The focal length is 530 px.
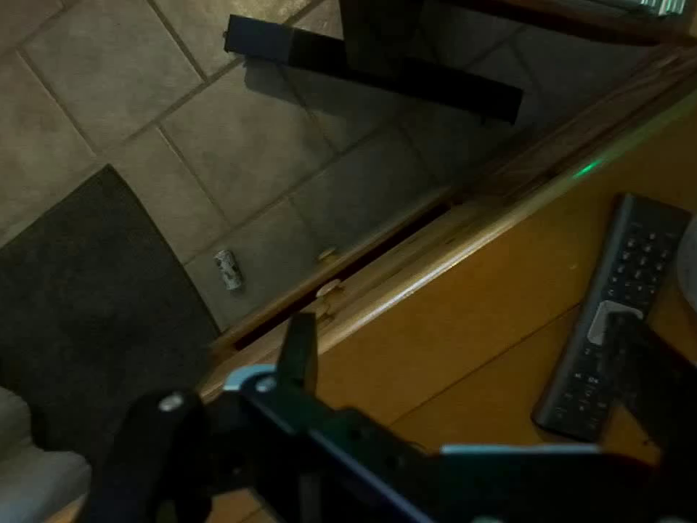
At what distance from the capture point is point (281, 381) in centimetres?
11.5

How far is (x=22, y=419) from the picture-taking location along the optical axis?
1.258 m

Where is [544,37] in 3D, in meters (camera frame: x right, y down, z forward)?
(0.421, -0.481, 1.136)

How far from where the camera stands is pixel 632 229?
0.386m

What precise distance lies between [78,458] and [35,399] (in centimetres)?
19.3

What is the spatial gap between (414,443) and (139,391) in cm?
106.3

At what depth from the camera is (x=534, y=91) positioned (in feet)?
3.786

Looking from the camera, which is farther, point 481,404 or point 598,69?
point 598,69

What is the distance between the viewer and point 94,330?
1305 mm

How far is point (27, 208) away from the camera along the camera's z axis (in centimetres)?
127.5

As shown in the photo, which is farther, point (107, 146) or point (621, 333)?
point (107, 146)

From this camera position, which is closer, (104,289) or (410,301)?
(410,301)

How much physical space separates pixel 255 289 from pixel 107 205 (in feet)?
1.305

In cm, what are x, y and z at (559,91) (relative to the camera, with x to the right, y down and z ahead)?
(45.9, -36.9, 115.1)

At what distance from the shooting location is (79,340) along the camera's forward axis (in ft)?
4.294

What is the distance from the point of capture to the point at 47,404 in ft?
4.355

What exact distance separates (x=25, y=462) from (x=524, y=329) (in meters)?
1.230
